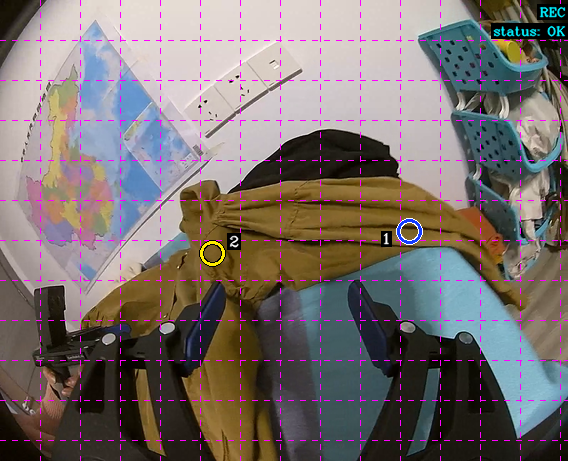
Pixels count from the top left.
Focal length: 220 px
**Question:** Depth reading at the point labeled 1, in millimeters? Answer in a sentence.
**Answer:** Looking through the camera, the point labeled 1 is about 154 millimeters away.

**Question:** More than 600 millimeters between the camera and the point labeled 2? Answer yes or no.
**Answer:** No

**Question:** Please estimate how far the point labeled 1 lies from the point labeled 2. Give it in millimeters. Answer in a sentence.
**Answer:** The vector from the point labeled 1 to the point labeled 2 has a length of 207 millimeters.

